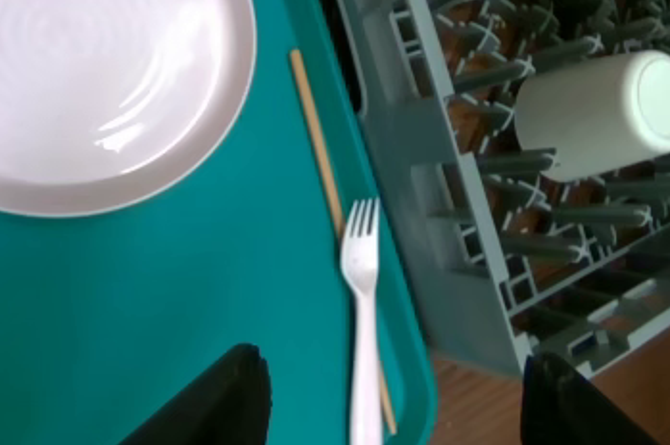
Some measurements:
distance, fingertips to the wooden stick at (294,56) (cm): 29.2
the fork at (359,248) left/right of gripper: left
fingertip-to-plate at (35,10) lateral offset (cm; count right as positive): -18.0
